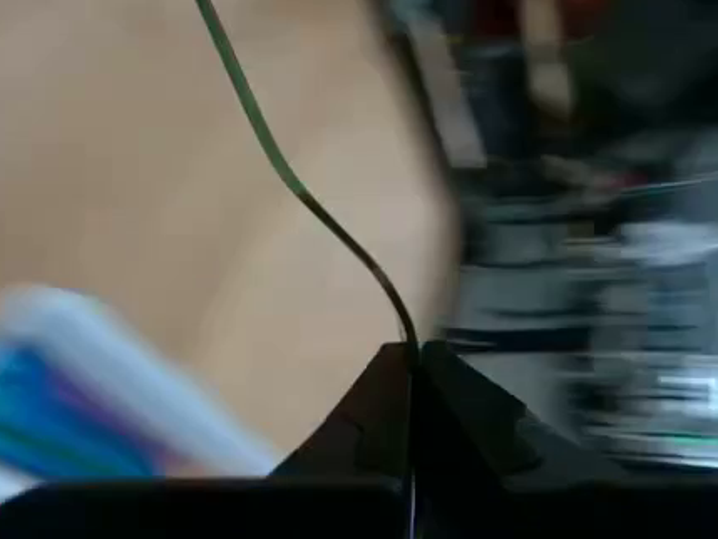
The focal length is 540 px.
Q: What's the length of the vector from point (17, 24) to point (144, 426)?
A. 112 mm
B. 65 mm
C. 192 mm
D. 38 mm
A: C. 192 mm
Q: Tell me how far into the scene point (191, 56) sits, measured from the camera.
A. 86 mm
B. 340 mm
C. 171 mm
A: B. 340 mm
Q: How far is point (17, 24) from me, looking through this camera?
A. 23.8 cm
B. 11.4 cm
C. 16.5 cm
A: A. 23.8 cm
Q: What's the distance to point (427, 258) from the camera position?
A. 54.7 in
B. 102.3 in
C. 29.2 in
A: C. 29.2 in
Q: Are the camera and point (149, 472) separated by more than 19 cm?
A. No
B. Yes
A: B. Yes
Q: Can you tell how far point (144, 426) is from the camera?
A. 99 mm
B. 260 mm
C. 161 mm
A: B. 260 mm
